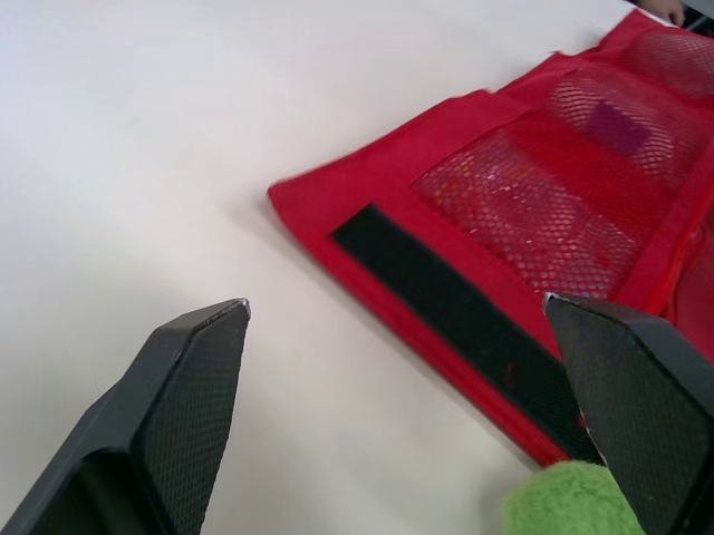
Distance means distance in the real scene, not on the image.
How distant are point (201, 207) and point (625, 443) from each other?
0.144m

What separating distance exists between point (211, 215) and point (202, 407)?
0.326ft

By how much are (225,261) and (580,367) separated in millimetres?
110

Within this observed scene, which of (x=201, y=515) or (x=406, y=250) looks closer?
(x=201, y=515)

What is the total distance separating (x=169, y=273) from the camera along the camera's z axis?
0.138 meters

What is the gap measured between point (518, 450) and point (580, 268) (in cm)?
8.1

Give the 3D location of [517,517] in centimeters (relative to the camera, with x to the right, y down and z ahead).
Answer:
(4.3, 6.7, 11.9)

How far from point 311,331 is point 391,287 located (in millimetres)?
34

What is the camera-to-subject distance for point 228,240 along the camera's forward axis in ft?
0.504

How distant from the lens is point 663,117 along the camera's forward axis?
256mm

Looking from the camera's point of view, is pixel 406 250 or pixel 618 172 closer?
pixel 406 250

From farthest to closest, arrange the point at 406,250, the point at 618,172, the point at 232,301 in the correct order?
the point at 618,172, the point at 406,250, the point at 232,301

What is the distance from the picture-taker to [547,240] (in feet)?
0.599

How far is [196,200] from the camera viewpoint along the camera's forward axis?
0.530 ft

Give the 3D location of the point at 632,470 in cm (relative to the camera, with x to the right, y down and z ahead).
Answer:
(4.5, 3.3, 7.1)

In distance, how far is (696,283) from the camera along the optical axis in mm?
191

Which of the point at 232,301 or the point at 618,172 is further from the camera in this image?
the point at 618,172

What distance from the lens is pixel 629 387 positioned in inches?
2.77

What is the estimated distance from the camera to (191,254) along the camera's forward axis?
0.145m

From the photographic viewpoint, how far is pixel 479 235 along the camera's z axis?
0.585 ft

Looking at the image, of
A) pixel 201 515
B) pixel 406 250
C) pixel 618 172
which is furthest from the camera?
pixel 618 172

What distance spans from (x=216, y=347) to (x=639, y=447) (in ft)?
0.241

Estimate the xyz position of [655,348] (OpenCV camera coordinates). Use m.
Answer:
(0.045, 0.012, 0.066)
